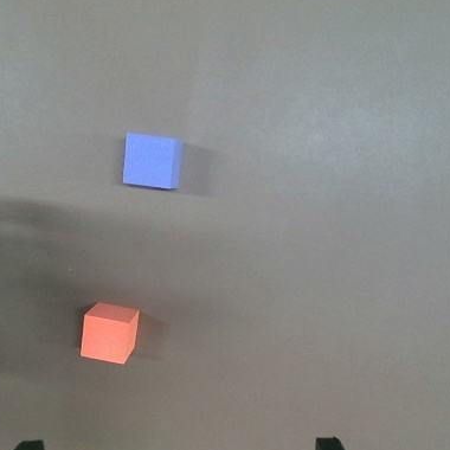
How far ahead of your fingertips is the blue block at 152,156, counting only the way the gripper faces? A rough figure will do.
About 41 centimetres.

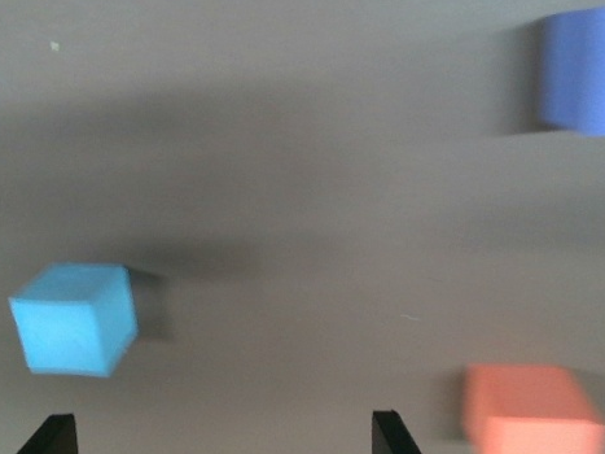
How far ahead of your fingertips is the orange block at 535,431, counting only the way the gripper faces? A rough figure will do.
About 14 centimetres.

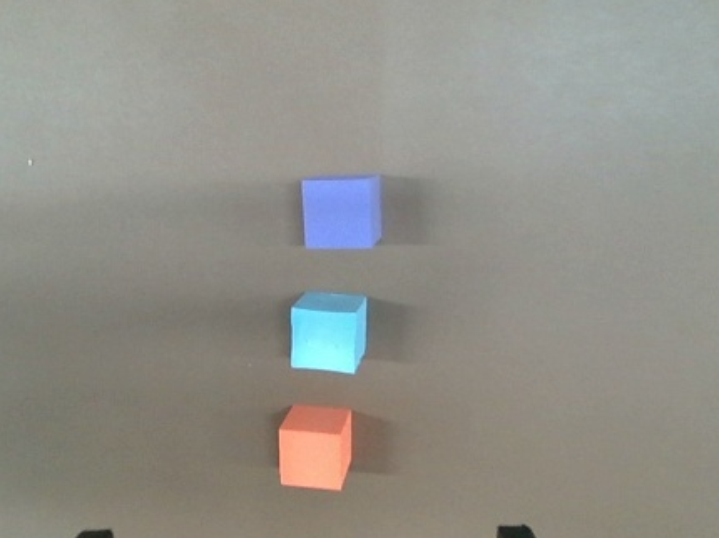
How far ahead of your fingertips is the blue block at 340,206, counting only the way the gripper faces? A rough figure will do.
About 42 centimetres.

